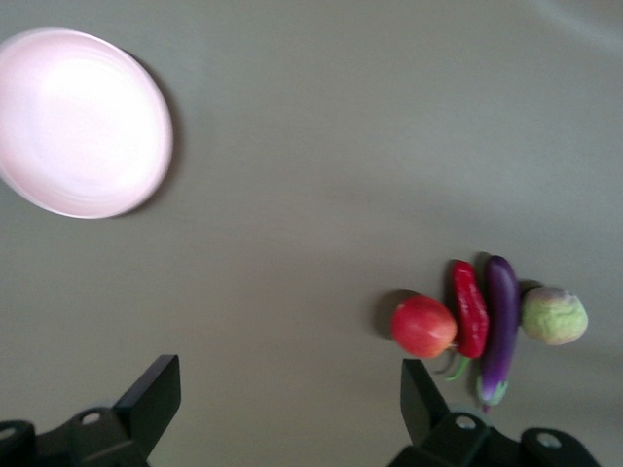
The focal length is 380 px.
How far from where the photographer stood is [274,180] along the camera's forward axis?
1.512 feet

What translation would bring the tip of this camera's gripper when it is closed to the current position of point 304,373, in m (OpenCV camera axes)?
(-0.004, 0.128, 0.365)

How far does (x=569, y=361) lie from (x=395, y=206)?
373 mm

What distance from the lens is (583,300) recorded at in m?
0.543

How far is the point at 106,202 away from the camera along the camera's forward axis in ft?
1.439

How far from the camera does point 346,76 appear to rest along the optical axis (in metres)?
0.438

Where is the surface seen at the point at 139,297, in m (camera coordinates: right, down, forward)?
(-0.225, 0.076, 0.482)

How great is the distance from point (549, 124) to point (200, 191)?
444 millimetres

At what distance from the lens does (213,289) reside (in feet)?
1.602

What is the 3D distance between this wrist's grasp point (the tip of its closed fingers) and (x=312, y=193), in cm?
32.6

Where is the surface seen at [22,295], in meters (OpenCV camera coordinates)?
(-0.366, 0.072, 0.469)

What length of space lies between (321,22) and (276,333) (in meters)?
0.387

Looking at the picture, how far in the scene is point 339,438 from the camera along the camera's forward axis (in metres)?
0.562

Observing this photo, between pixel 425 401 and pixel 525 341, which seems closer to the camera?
pixel 425 401

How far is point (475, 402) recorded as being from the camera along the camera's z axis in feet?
1.848

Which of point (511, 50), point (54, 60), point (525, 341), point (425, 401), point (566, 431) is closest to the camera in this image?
point (425, 401)

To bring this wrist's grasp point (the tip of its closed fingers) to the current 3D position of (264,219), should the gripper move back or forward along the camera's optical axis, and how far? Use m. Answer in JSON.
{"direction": "forward", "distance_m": 0.307}

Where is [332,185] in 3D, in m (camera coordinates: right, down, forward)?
(0.022, -0.065, 0.468)

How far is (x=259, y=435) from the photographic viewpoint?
21.58 inches

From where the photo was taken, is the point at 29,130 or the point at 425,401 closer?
the point at 425,401

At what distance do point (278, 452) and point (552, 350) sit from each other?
436 millimetres

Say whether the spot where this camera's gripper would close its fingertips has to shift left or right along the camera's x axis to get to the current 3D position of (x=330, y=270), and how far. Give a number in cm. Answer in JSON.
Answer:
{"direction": "right", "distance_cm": 3.1}

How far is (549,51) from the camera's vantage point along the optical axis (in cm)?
44.9

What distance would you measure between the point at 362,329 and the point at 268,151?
0.885 ft

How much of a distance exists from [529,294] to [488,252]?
0.250 ft

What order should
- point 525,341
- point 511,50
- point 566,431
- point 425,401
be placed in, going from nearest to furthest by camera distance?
point 425,401
point 511,50
point 525,341
point 566,431

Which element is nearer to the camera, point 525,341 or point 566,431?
point 525,341
